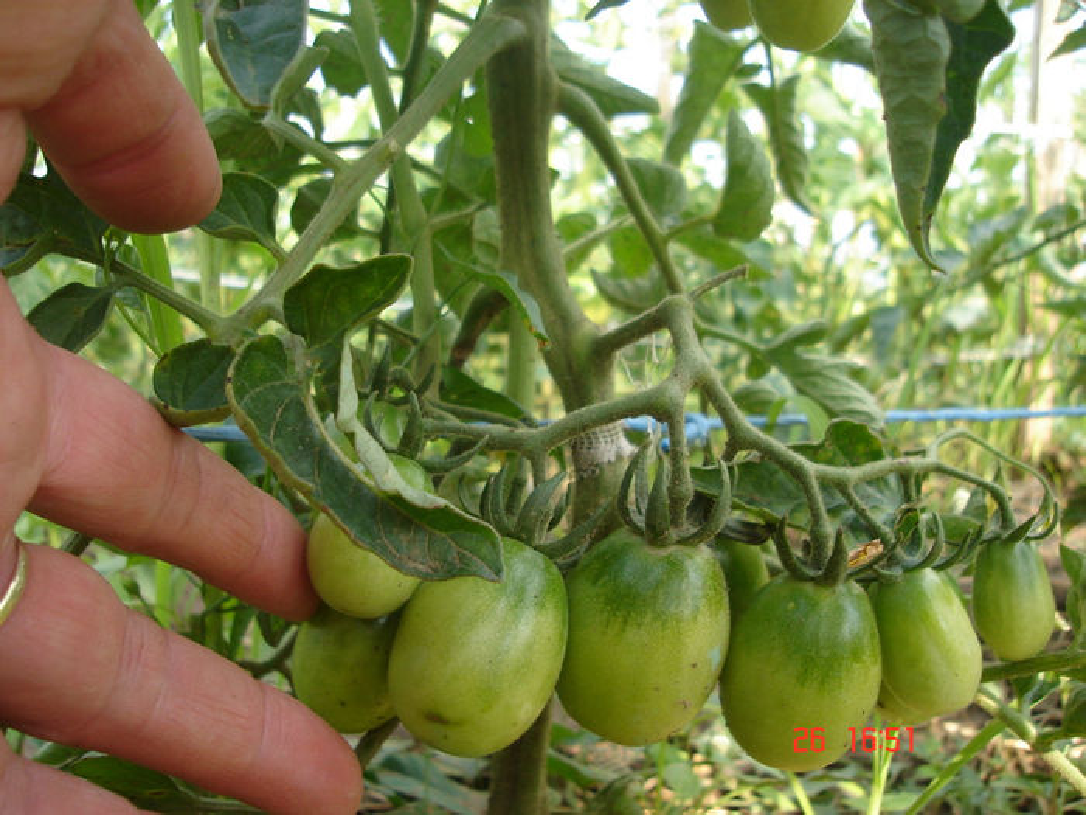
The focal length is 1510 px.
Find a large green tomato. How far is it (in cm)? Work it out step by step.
Location: (480, 654)
Edges: (421, 739), (546, 559)
Span in the image = √((546 - 421)² + (739 - 559)²) = 219 px
Real span ≈ 5.0 cm
Distance from the camera = focal length · real span / span in the image = 1510 · 5.0 / 219 = 34.5 cm
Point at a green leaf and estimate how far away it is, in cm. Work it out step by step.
Location: (342, 482)
Edges: (230, 373), (497, 578)
Span in the image = √((497 - 230)² + (578 - 373)²) = 337 px
Real span ≈ 6.9 cm
Distance from the camera = focal length · real span / span in the image = 1510 · 6.9 / 337 = 30.9 cm
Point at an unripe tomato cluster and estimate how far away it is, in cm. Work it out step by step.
Location: (666, 645)
Edges: (293, 657), (1051, 632)
Span in the image = √((1051 - 293)² + (657 - 632)²) = 758 px
Real span ≈ 18.1 cm
Distance from the camera = focal length · real span / span in the image = 1510 · 18.1 / 758 = 36.1 cm
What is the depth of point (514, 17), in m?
0.42
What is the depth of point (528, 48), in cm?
43.1
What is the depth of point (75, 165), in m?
0.35
